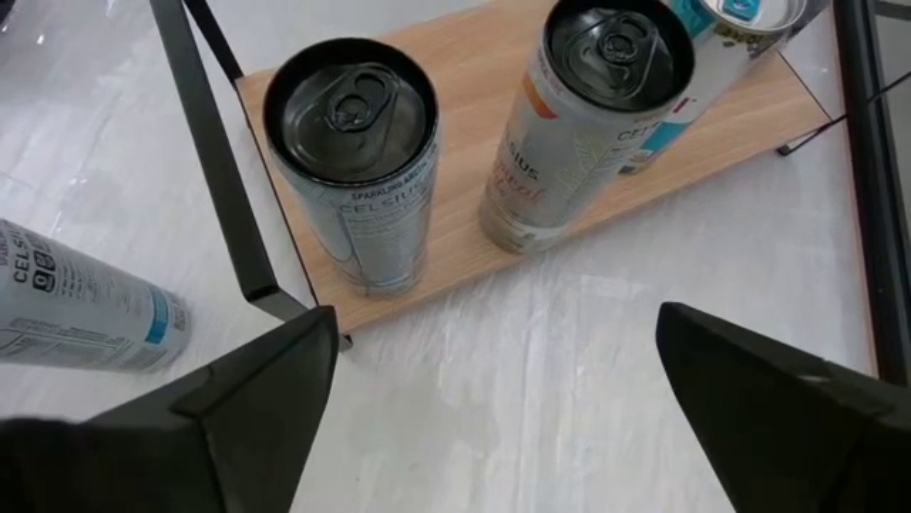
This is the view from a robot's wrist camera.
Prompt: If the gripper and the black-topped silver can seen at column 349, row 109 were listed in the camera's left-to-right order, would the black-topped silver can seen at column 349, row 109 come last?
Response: no

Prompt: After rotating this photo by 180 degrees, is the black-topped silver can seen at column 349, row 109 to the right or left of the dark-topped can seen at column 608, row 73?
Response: right

